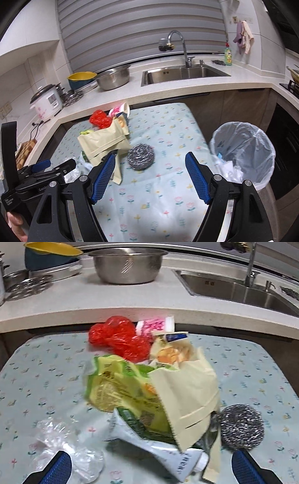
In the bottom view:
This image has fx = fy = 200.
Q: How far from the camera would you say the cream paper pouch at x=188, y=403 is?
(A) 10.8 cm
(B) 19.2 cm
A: B
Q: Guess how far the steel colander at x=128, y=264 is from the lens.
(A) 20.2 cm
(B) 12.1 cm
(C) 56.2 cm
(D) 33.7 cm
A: C
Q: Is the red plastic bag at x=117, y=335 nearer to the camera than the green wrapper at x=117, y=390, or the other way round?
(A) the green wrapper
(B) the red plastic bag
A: A
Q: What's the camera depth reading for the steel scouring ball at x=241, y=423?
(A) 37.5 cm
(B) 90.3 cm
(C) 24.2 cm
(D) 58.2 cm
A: C
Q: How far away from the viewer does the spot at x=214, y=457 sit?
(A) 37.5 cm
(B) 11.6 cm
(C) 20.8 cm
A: C
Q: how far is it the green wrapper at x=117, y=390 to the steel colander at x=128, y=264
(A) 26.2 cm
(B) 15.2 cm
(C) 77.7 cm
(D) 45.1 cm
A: D
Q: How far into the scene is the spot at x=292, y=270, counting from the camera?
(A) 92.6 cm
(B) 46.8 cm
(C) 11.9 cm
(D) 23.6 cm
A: A
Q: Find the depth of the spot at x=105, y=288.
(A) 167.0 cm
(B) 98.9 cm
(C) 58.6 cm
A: C
